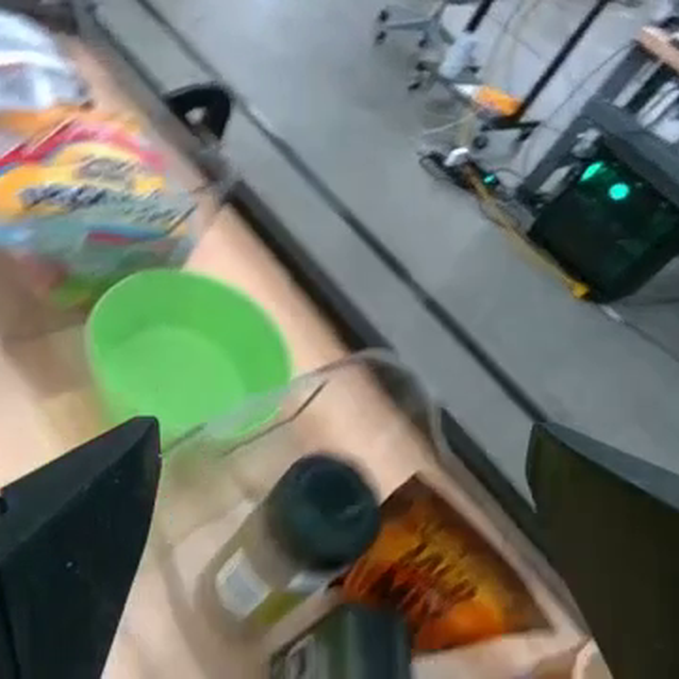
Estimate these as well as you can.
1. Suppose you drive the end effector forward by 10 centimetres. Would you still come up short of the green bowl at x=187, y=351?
Yes
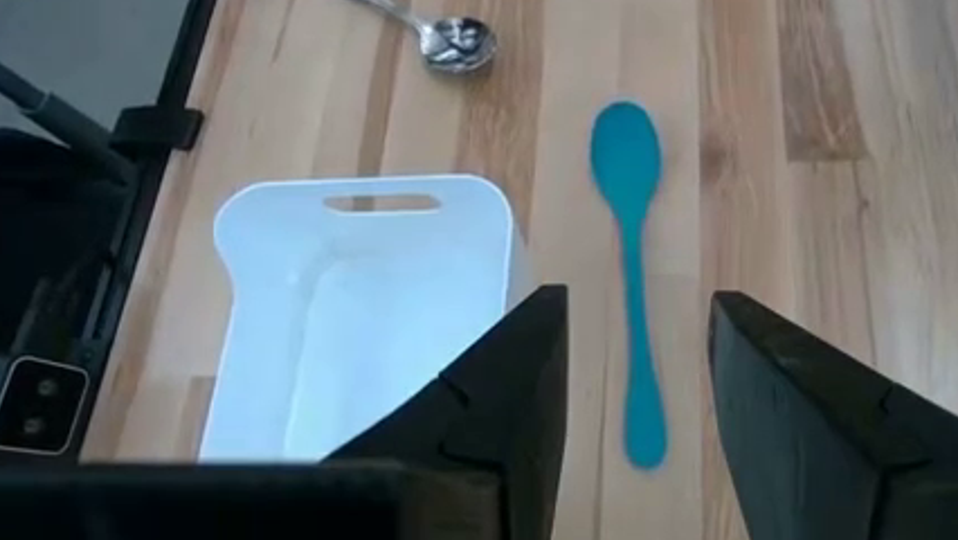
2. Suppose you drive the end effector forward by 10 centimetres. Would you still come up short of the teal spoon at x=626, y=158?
Yes
